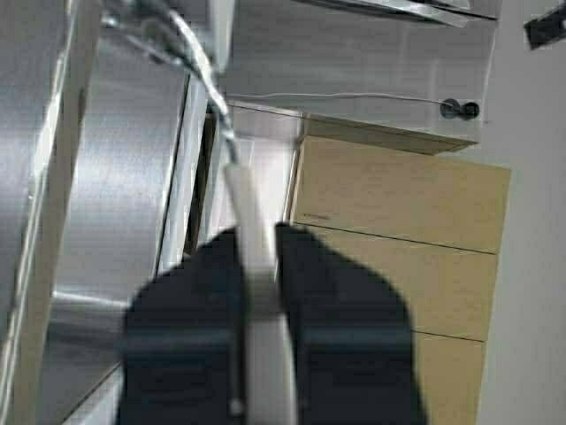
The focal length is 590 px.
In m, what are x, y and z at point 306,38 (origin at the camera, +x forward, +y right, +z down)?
(1.837, 0.068, -0.598)

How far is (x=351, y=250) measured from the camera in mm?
2129

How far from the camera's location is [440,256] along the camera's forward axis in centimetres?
213.3

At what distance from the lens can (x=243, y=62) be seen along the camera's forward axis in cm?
184.0

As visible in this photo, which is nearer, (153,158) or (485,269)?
(153,158)

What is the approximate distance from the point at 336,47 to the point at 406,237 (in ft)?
2.364

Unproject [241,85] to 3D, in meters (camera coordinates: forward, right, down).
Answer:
(1.845, -0.134, -0.453)

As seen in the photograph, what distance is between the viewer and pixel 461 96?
185.3 centimetres

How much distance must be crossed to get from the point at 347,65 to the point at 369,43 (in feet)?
0.312

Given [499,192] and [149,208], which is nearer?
[149,208]

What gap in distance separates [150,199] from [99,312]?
147 millimetres

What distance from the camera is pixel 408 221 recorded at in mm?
2126

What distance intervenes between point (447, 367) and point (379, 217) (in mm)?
598

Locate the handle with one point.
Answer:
(256, 266)

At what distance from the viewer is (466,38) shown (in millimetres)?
1849

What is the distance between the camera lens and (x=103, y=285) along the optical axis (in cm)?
70.9

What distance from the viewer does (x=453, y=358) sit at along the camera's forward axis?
84.36 inches
